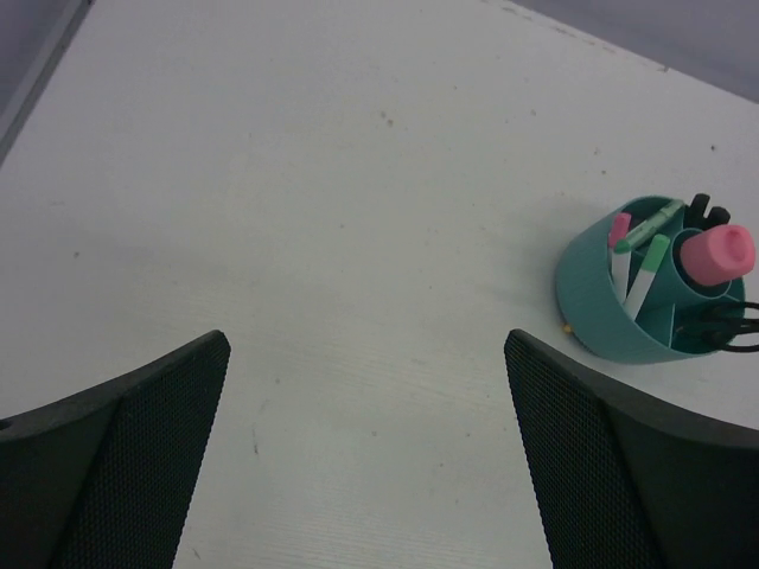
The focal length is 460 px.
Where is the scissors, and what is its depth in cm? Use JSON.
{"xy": [715, 326], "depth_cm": 39.9}
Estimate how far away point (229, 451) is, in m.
0.360
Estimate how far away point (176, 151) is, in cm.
41.8
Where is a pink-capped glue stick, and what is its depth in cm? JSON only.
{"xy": [718, 255], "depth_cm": 34.5}
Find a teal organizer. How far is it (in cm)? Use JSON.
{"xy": [652, 338], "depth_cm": 37.6}
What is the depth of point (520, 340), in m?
0.139
